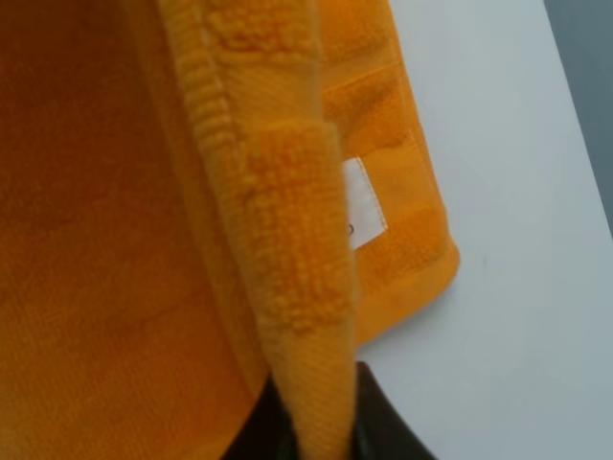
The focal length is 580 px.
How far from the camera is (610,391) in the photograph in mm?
326

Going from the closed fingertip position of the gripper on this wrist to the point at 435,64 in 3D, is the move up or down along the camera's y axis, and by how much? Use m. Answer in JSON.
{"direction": "up", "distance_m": 0.099}

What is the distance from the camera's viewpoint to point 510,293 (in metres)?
0.273

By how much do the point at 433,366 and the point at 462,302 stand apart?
0.102ft

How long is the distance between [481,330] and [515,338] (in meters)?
0.025

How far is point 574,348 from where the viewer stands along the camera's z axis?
303 mm

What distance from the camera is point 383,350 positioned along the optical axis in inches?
9.44

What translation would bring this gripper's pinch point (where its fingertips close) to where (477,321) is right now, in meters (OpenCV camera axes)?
(0.074, 0.009, 0.145)

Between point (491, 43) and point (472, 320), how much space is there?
121 millimetres

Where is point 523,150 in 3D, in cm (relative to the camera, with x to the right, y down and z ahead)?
(10.0, -3.8, 26.5)

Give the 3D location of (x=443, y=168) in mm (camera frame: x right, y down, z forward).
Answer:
(59, -28, 243)

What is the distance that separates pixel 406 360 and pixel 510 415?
7.8cm

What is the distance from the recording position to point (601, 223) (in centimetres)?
29.9

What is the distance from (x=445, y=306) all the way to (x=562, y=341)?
0.281 feet

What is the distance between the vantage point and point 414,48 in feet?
0.746

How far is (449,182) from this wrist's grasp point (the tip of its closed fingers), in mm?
148

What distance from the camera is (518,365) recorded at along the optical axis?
284 mm

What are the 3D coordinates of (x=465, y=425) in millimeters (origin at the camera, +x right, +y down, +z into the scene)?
(74, 88, 270)

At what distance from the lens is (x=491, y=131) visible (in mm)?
254

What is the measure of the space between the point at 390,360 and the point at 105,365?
12.5cm

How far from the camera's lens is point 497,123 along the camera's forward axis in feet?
0.836
